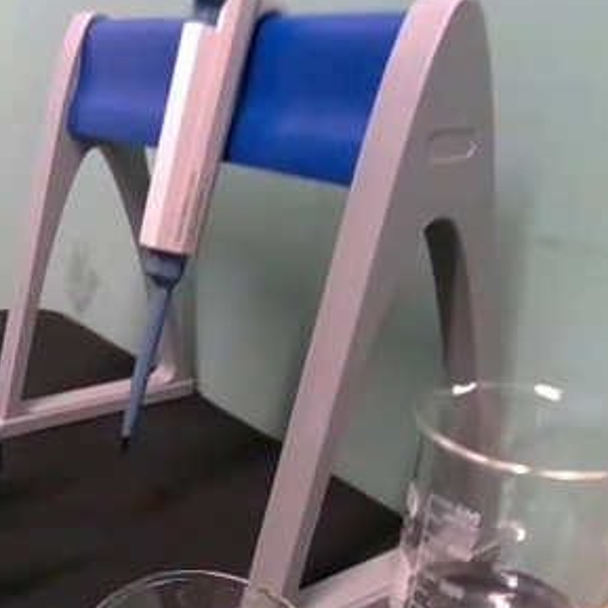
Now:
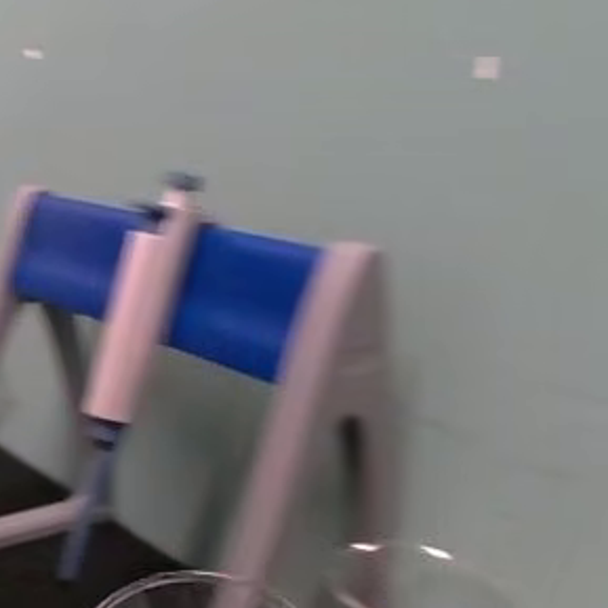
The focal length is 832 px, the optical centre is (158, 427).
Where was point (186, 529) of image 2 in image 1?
[272, 393]
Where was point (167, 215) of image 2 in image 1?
[221, 1]
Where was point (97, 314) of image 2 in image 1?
[154, 140]
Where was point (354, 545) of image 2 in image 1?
[452, 387]
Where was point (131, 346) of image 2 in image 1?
[184, 161]
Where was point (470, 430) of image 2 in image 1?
[598, 243]
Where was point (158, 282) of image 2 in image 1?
[215, 83]
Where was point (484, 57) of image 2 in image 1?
out of view
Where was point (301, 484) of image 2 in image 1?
[382, 304]
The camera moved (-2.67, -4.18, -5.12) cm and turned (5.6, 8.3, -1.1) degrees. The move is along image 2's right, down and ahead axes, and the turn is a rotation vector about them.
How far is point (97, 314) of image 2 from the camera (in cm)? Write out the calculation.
Same point in image 1: (154, 140)
Lens distortion: small
With the camera's turn undone = (154, 140) rotated by (-5.6, -8.3, 1.1) degrees = (39, 225)
Disparity in y = 225 - 314 = -89 px
Pixels from centre = 225 - 427 = -202 px
Depth = (focal length * move down - pixels from centre * move ahead) / disparity = (832 * (-4.18) - (-202) * (-5.12)) / (-89) = (-3477.76 - 1034.24) / (-89) = -4512 / (-89) = 50.7 cm
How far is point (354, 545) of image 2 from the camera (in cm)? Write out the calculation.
Same point in image 1: (452, 387)
Lens distortion: small
With the camera's turn undone = (452, 387) rotated by (-5.6, -8.3, 1.1) degrees = (322, 473)
Disparity in y = 473 - 545 = -72 px
Pixels from centre = 473 - 427 = 46 px
Depth = (focal length * move down - pixels from centre * move ahead) / disparity = (832 * (-4.18) - 46 * (-5.12)) / (-72) = (-3477.76 - (-235.52)) / (-72) = -3242.24 / (-72) = 45.0 cm
